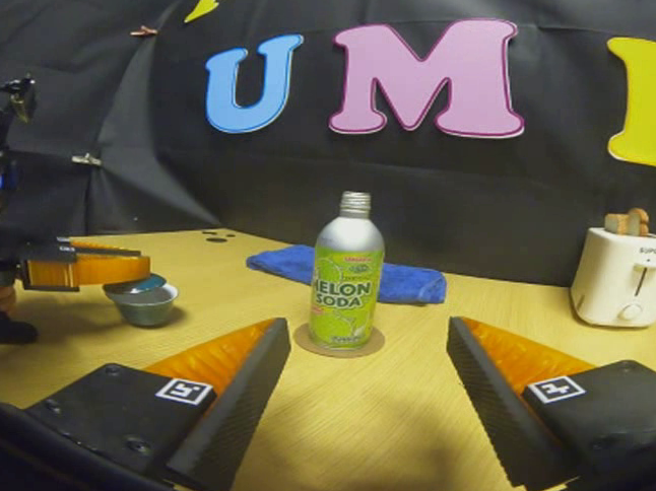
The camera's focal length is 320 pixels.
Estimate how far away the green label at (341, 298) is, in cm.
30.5
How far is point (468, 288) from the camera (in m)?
0.493
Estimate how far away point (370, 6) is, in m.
0.535
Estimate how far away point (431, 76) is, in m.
0.510
